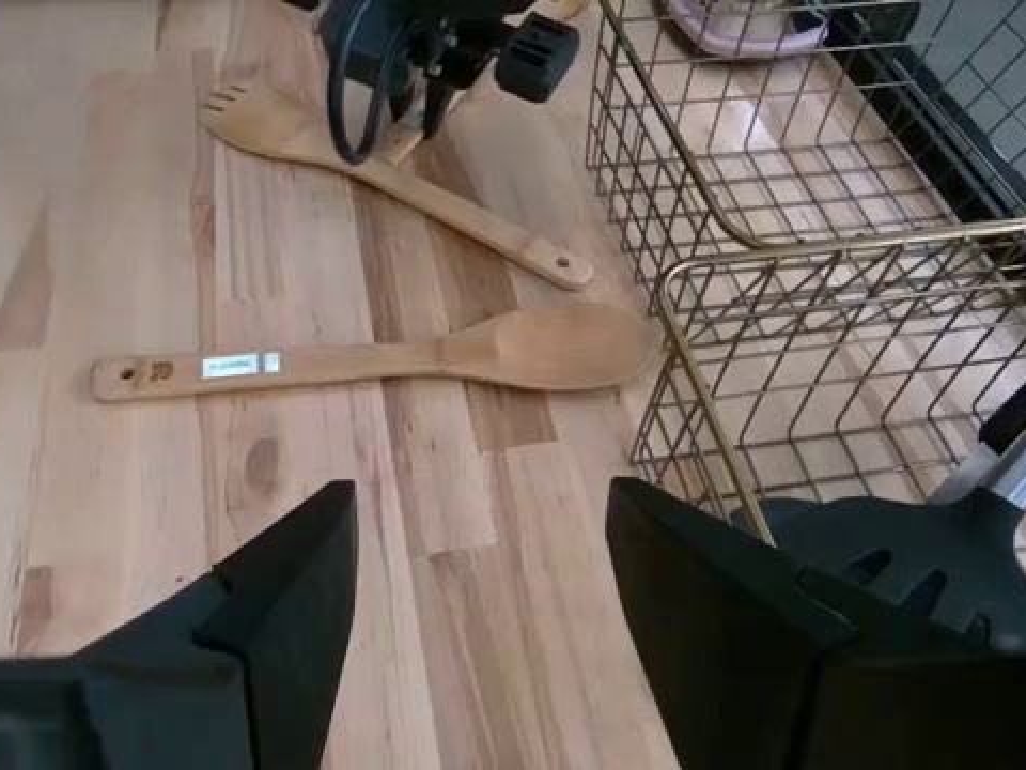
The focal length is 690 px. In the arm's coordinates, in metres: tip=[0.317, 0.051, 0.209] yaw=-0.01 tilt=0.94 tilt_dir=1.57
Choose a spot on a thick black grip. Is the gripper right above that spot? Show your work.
Thick black grip: at (1009, 420)
Going straight down, the gripper lands at: (459, 714)
Gap right in the picture ≈ 0.256 m
Gap up in the picture ≈ 0.118 m
Picture right, in the arm's axes = (cos(yaw), sin(yaw)) = (cos(-0.01), sin(-0.01)) = (1.000, -0.010)
Picture up, in the arm's axes = (-sin(yaw), cos(yaw)) = (0.010, 1.000)
Move = gap right × picture right + gap up × picture up = 0.256 × (1.000, -0.010) + 0.118 × (0.010, 1.000) = (0.257, 0.115) m
Target = tip + move = (0.317, 0.051) + (0.257, 0.115) = (0.574, 0.166) m
Length of the move = √(0.257² + 0.115²) = 0.282 m
Lined up (within 0.02 m)? 0.282 ≥ 0.02, so no
